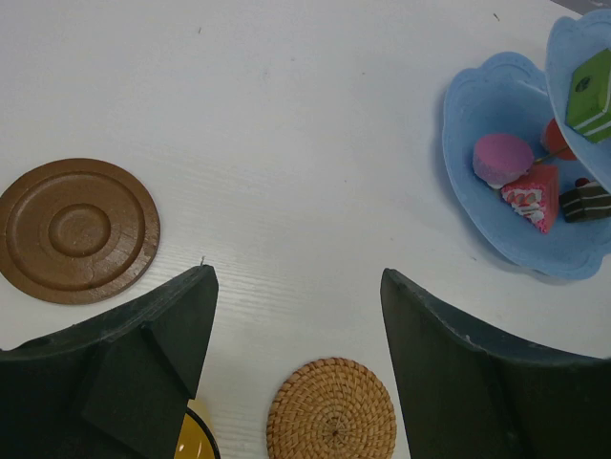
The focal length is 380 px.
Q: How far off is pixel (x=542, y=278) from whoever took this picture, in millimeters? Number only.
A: 389
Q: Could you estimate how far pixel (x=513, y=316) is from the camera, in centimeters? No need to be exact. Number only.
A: 37
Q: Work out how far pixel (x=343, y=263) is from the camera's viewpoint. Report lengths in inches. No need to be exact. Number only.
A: 13
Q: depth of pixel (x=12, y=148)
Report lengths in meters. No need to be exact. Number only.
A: 0.28
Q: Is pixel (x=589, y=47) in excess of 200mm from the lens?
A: yep
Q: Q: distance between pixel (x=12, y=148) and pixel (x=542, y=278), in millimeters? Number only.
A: 494
